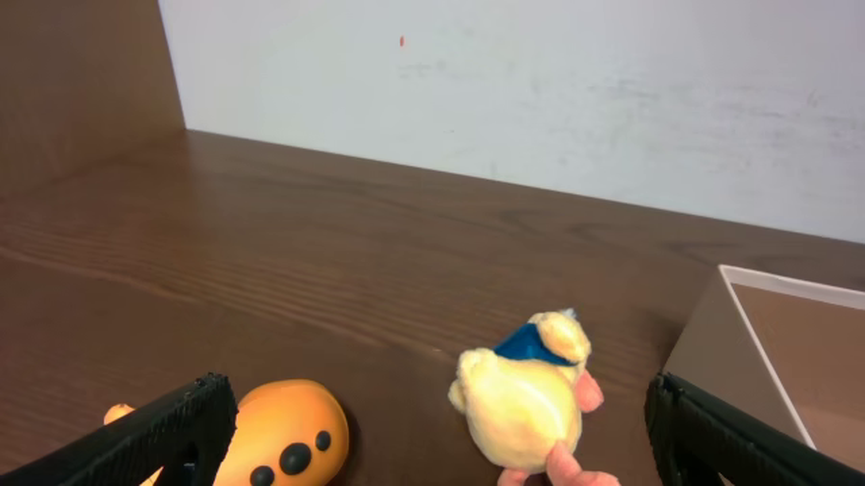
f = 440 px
Input: To close up the packing gap between the gripper and the plush duck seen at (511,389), which direction should the plush duck be pushed, as seen from the camera, left or right?
Output: Left.
Input: After mirroring the image left-to-right, is the orange toy on the left or right side?
Output: Right.
Input: After a 180-degree roll of the camera about its lens axis, is the orange toy pictured to the left or right of the plush duck?
Output: Right.
